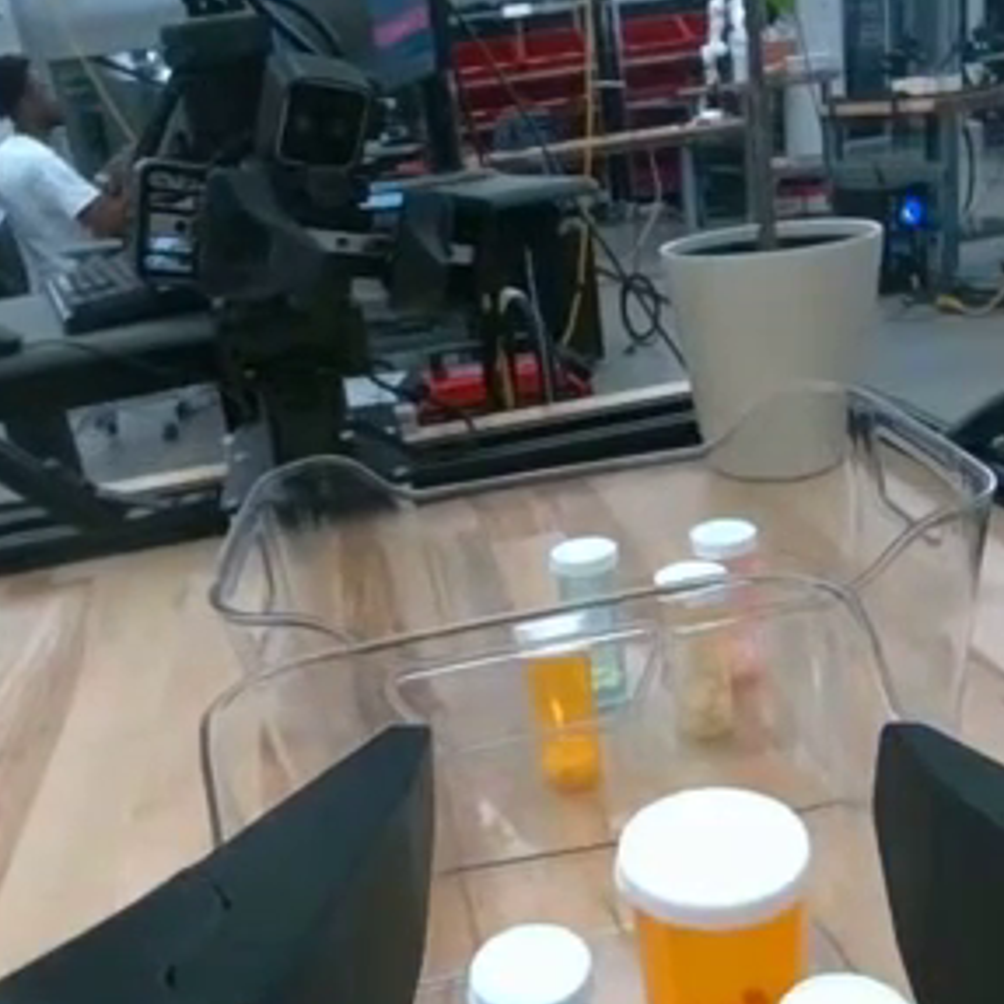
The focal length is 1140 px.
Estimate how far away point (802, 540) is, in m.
0.60
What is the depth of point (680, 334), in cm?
72.9
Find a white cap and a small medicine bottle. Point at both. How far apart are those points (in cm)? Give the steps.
White cap: pixel (711, 851), depth ~ 26.6 cm
Small medicine bottle: pixel (526, 974), depth ~ 24.9 cm
Difference across the image ~ 4.9 cm
Depth difference = 26.6 - 24.9 = 1.7 cm
Total distance = sqrt(difference across the image**2 + depth difference**2) = sqrt(4.9**2 + 1.7**2) = 5.2 cm
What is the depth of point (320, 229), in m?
0.56
